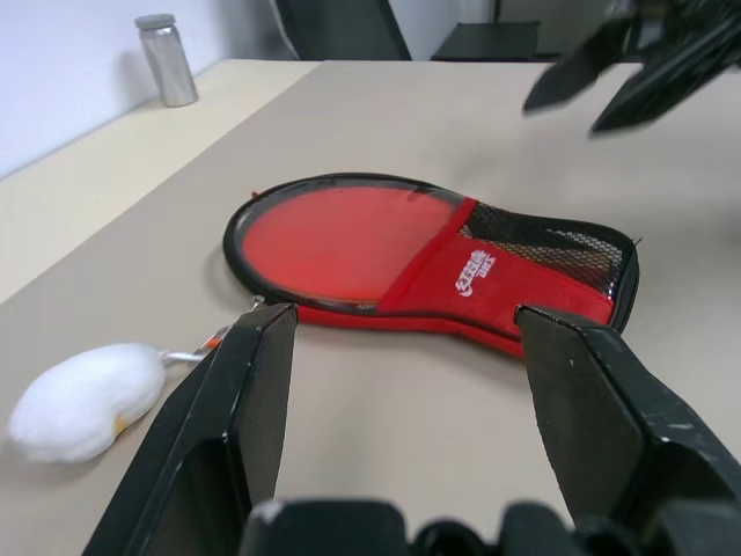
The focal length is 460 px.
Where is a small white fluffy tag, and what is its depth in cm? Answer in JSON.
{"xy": [75, 408], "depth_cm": 19.6}
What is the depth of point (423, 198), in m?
0.354
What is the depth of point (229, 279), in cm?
32.0
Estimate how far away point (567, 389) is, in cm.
7.9
